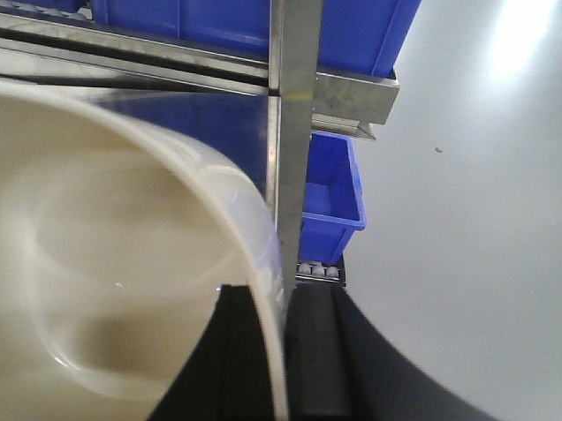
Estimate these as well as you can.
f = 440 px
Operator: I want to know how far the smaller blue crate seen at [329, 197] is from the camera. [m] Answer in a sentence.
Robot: Along the camera's viewing axis, the smaller blue crate seen at [329, 197] is 1.494 meters out.
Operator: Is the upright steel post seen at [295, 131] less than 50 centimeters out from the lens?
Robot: No.
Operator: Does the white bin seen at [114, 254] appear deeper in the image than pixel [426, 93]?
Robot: No.
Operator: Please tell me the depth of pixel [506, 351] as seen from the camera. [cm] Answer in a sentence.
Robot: Relative to the camera, pixel [506, 351] sits at a depth of 111.0 centimeters.
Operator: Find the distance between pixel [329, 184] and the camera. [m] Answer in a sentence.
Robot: Pixel [329, 184] lies at roughly 1.546 meters from the camera.
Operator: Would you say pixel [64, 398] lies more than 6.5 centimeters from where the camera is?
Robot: Yes.
